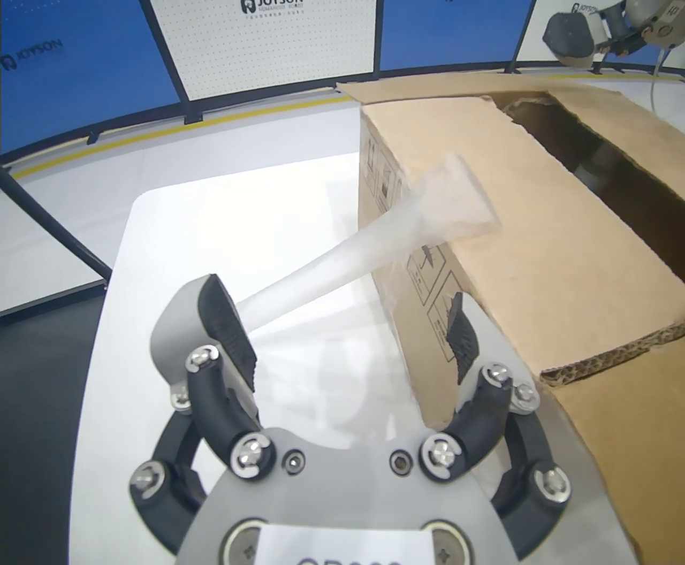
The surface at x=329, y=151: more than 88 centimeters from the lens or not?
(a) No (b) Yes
b
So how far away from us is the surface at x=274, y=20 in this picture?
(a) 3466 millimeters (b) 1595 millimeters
b
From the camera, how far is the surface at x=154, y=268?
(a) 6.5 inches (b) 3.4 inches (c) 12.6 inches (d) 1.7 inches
c
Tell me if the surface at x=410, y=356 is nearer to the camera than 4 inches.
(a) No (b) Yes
a
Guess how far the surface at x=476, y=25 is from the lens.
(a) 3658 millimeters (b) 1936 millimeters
b
